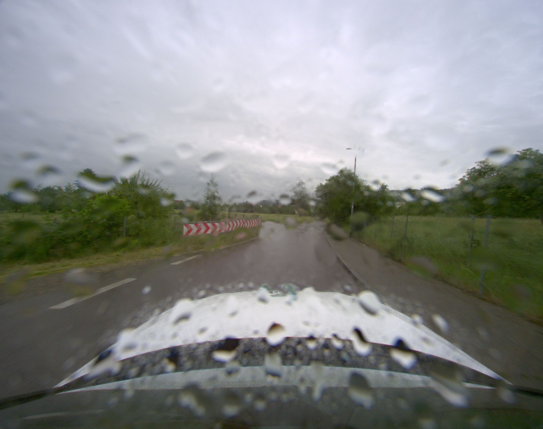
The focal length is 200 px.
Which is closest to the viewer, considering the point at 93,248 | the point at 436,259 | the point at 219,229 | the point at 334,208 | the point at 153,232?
the point at 436,259

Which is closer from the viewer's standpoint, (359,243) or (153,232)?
(153,232)

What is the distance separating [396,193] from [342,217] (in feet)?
17.0

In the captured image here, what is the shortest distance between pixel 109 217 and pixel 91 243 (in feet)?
3.74

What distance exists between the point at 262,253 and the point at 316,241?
5.05m

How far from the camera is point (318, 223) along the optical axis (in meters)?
36.8

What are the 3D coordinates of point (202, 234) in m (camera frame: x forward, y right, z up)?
(9.78, -3.50, -1.00)

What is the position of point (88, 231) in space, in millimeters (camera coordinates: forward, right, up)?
(8146, -7485, -723)

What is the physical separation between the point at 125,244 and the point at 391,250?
9983mm

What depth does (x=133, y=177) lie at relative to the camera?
2515cm

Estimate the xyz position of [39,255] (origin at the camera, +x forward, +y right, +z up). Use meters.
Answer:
(6.18, -7.16, -1.27)

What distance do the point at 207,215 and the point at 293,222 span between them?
1630 centimetres

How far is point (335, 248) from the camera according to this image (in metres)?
8.84

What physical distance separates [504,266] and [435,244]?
5.25ft

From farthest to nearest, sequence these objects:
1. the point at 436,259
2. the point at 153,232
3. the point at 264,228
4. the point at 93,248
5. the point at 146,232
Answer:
the point at 264,228
the point at 153,232
the point at 146,232
the point at 93,248
the point at 436,259

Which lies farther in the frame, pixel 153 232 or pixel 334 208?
pixel 334 208

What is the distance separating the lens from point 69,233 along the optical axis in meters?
6.90

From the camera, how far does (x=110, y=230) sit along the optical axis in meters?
8.14

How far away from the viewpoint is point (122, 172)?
22.5 metres

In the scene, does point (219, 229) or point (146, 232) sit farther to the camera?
point (219, 229)

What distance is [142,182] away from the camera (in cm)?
2429

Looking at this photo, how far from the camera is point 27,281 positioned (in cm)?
468

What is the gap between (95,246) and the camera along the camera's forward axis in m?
7.38
